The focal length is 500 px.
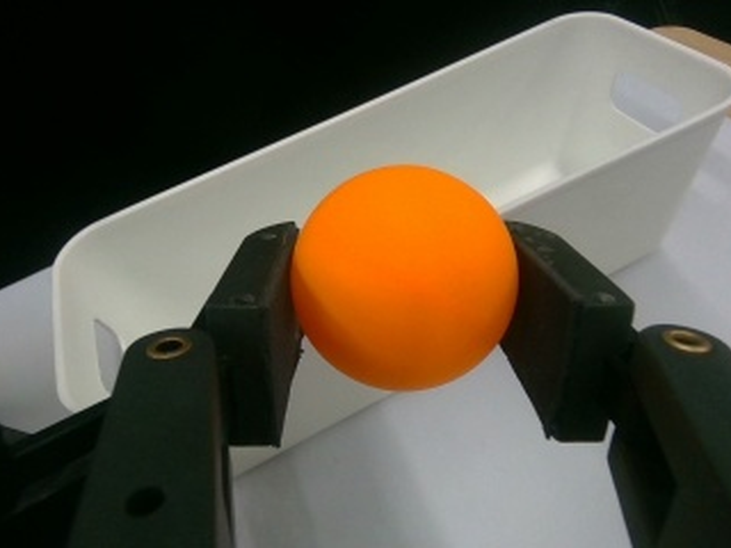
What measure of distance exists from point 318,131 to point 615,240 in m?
0.15

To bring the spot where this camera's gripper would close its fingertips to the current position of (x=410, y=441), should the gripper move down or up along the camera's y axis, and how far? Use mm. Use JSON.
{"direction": "down", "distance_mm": 69}

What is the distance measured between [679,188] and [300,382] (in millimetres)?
187

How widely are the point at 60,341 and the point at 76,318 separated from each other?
0.02m

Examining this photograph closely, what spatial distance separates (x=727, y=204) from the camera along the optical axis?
0.28 meters

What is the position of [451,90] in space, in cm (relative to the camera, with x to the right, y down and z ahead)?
(4.3, -9.2, 24.7)

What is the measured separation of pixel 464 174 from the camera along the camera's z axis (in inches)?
11.35

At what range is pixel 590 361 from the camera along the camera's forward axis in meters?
0.08

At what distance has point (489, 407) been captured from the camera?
23.1 cm

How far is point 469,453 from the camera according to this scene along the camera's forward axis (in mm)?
219

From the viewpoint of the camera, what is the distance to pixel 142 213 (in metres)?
0.22

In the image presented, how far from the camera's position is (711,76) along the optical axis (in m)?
0.21

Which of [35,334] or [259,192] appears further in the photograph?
[35,334]

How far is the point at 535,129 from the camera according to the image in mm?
289

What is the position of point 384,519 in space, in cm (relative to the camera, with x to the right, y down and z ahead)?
(0.8, 10.4, 20.9)

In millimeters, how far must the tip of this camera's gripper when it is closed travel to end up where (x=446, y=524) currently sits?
133

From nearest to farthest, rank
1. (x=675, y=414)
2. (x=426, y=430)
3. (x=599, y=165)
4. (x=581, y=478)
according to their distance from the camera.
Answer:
(x=675, y=414)
(x=599, y=165)
(x=581, y=478)
(x=426, y=430)

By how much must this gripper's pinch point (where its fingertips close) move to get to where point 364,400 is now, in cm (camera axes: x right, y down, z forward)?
(-0.9, 5.0, 11.7)

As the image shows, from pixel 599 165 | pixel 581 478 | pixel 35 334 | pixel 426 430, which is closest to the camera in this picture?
pixel 599 165

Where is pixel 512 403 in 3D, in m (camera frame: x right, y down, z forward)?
(0.068, 0.060, 0.229)

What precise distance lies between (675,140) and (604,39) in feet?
0.29

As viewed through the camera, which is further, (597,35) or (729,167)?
(729,167)

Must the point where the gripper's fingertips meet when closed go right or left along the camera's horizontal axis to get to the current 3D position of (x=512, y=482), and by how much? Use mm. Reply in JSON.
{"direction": "right", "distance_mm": 54}

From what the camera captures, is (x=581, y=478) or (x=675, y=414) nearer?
(x=675, y=414)

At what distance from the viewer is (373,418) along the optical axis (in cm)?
23.7

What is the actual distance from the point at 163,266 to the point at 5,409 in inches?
5.70

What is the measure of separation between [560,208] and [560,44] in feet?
0.39
